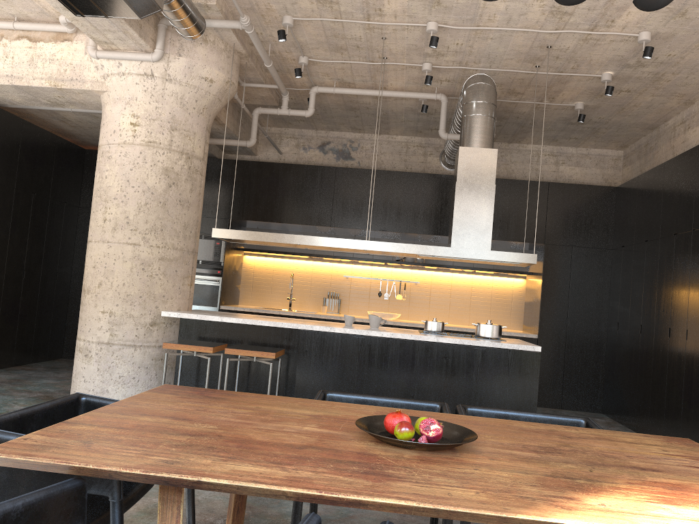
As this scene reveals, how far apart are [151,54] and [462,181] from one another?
3097mm

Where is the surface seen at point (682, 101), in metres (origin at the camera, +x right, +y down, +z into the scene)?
(3.81, -1.84, 6.91)

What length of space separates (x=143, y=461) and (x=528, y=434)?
1.53m

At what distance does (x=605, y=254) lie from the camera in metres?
8.07

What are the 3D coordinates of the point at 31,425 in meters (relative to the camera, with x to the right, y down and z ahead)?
(-1.17, 0.60, 2.23)

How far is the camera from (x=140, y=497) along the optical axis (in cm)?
239

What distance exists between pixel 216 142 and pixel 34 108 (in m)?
2.08

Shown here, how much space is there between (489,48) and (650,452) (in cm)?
461

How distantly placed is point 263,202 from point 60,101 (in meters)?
2.93

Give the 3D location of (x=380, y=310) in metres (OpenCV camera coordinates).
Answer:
(0.48, 0.75, 9.27)

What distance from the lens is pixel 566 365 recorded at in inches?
316

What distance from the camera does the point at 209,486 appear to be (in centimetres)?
155

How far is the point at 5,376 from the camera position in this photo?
680 cm

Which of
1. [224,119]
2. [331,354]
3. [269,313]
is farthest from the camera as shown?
[269,313]

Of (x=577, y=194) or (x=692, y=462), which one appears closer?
(x=692, y=462)

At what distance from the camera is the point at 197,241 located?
20.5 ft

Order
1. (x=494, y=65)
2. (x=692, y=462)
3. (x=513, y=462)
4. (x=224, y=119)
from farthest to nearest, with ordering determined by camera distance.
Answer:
(x=224, y=119) → (x=494, y=65) → (x=692, y=462) → (x=513, y=462)

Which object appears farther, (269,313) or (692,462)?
(269,313)

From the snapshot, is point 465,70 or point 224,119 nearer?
point 465,70

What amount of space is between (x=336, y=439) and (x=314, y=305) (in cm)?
728

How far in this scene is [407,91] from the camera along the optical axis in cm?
738

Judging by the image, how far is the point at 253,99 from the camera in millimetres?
7801

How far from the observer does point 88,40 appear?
5827 mm
